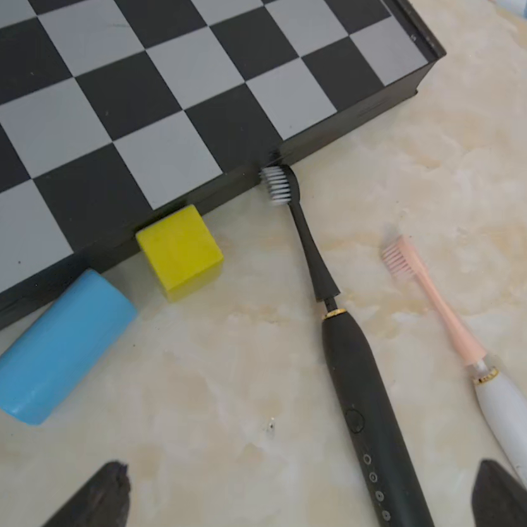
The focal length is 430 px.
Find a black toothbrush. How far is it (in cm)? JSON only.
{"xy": [404, 515], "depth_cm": 18.9}
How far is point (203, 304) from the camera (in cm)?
21.5
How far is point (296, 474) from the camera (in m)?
0.203
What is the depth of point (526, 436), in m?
0.216
